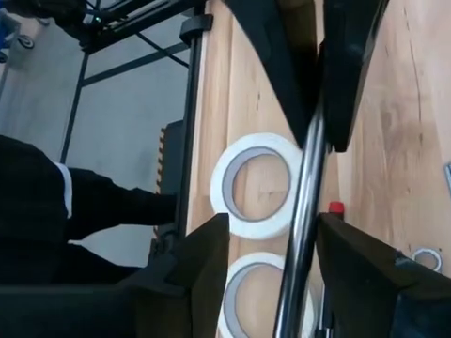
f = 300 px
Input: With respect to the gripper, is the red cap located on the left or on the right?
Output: Looks like right.
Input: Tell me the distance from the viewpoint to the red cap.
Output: I'd say 10.9 inches.
